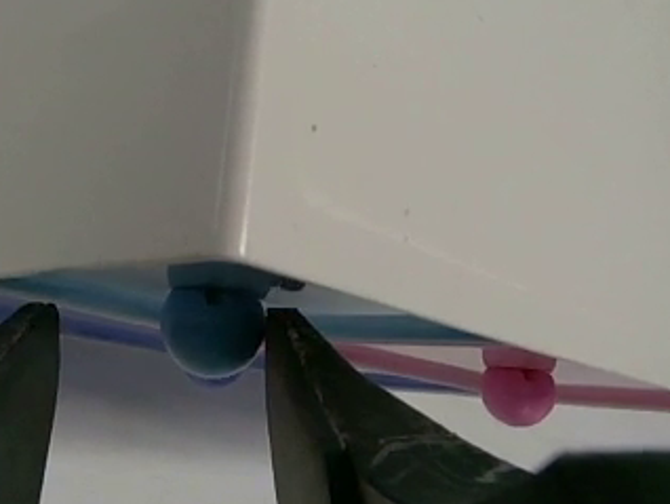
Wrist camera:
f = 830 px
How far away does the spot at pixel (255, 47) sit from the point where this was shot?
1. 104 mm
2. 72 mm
1
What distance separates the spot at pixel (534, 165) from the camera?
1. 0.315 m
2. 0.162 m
2
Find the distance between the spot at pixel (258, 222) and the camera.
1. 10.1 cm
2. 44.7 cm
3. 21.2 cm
1
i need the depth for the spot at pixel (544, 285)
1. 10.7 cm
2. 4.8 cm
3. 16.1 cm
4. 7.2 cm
3
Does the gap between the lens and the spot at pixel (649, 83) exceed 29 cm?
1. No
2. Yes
1
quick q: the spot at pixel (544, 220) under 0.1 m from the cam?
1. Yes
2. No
2
